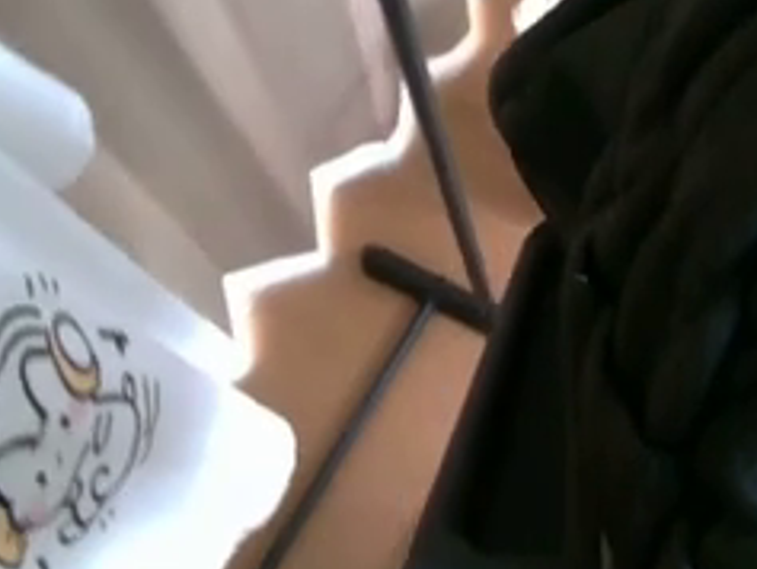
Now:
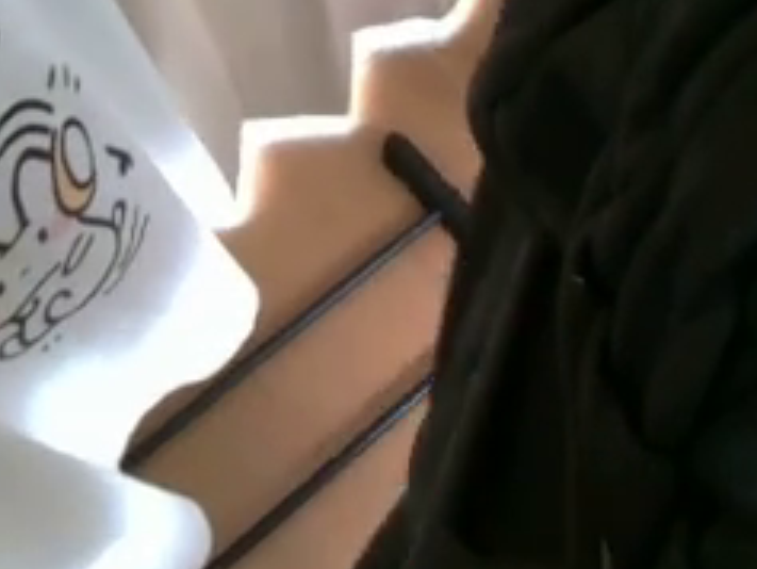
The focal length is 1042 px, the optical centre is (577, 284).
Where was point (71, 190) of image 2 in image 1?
[78, 376]
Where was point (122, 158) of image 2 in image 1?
[117, 338]
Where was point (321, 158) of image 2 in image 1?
[307, 291]
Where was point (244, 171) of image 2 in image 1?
[237, 321]
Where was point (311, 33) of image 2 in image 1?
[254, 186]
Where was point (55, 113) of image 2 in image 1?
[43, 314]
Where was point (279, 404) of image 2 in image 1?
[348, 527]
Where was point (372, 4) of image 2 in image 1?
[311, 144]
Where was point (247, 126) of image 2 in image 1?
[227, 281]
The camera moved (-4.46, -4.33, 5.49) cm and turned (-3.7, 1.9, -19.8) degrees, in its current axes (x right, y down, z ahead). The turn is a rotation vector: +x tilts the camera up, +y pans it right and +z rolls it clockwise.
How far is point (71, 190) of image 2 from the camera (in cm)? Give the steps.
In image 1: (78, 376)
Lens distortion: small
With the camera's turn undone = (78, 376) rotated by (3.7, -1.9, 19.8) degrees = (44, 127)
Disparity in y = 127 - 190 = -63 px
Pixels from centre = 127 - 284 = -157 px
Depth = (focal length × move down - pixels from centre × move ahead) / disparity = (1042 × (-4.33) - (-157) × 5.49) / (-63) = (-4511.86 - (-861.93)) / (-63) = -3649.93 / (-63) = 57.9 cm
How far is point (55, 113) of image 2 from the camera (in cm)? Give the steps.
In image 1: (43, 314)
Lens distortion: small
With the camera's turn undone = (43, 314) rotated by (3.7, -1.9, 19.8) degrees = (30, 55)
Disparity in y = 55 - 113 = -58 px
Pixels from centre = 55 - 284 = -229 px
Depth = (focal length × move down - pixels from centre × move ahead) / disparity = (1042 × (-4.33) - (-229) × 5.49) / (-58) = (-4511.86 - (-1257.21)) / (-58) = -3254.65 / (-58) = 56.1 cm
